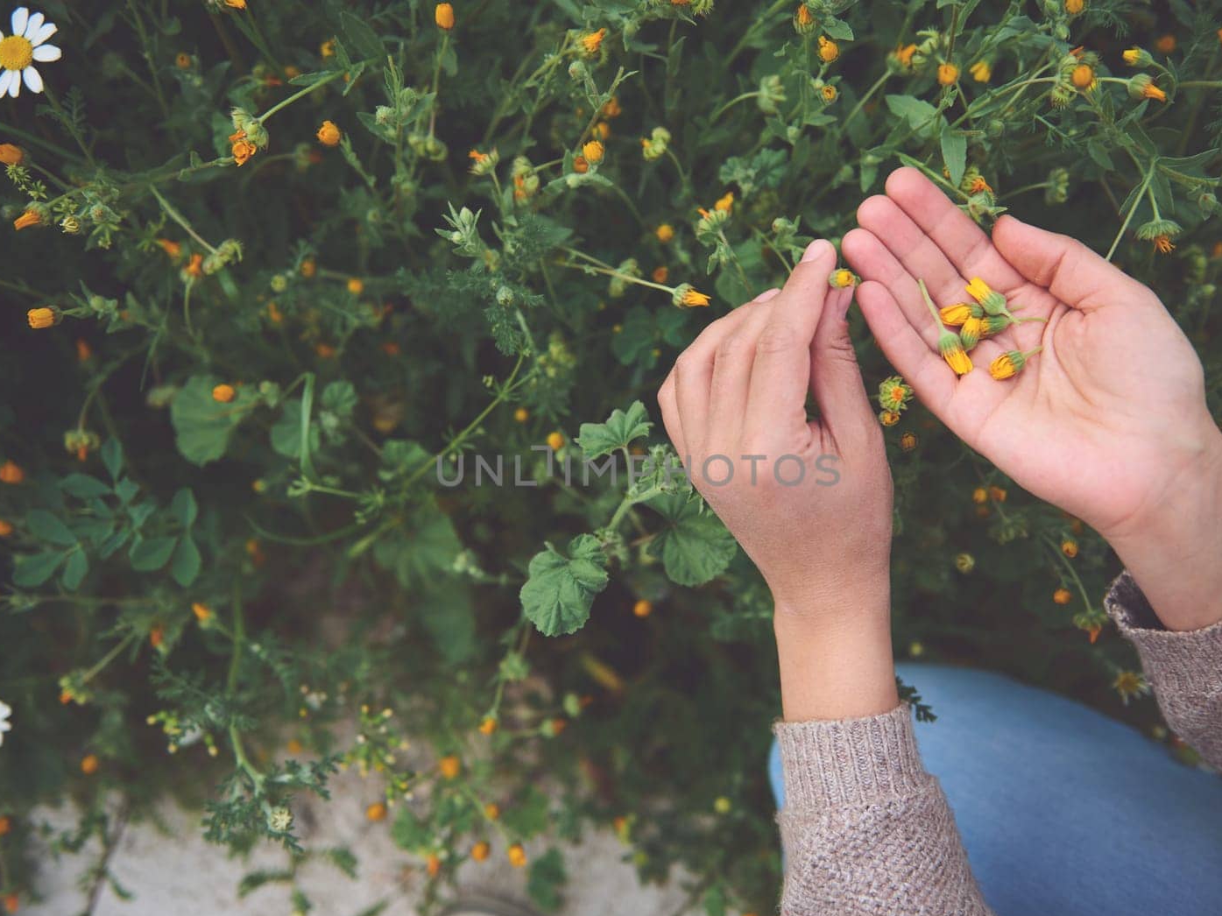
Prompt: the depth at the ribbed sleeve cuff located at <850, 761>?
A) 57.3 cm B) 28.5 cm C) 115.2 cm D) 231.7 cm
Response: A) 57.3 cm

